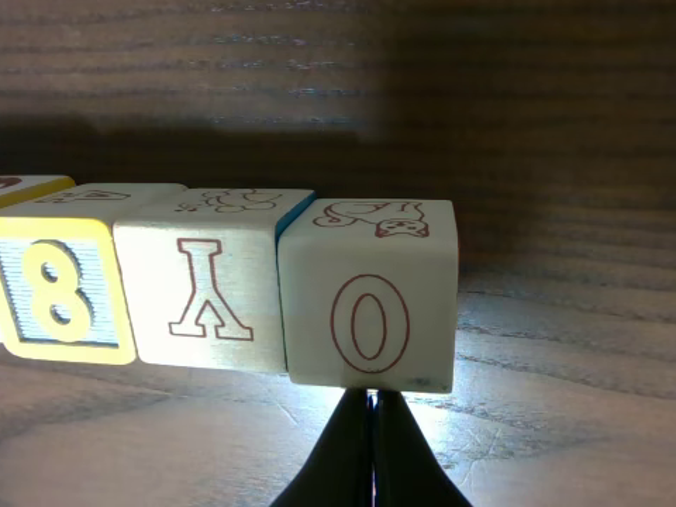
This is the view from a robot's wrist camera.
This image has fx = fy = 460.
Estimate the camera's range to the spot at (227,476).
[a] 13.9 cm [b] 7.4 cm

[a] 13.9 cm

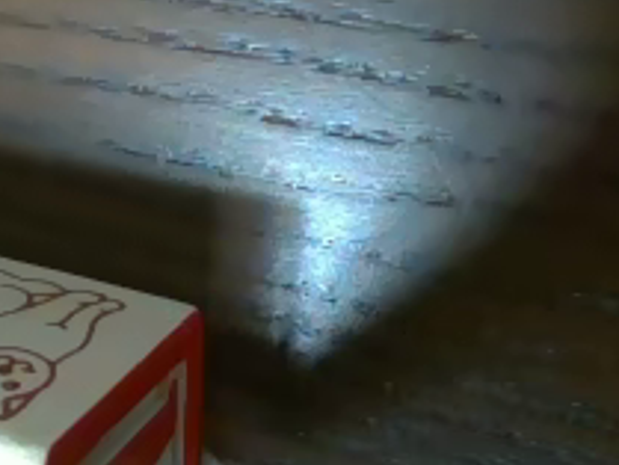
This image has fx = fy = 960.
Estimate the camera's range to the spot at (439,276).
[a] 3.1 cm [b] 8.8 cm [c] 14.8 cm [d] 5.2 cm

[b] 8.8 cm

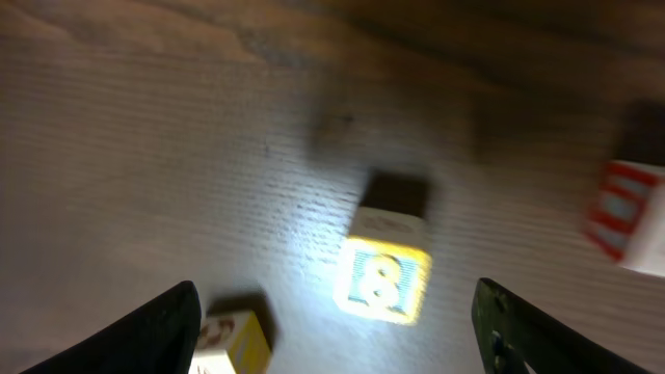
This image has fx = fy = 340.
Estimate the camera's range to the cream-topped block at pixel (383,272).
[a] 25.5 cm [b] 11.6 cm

[b] 11.6 cm

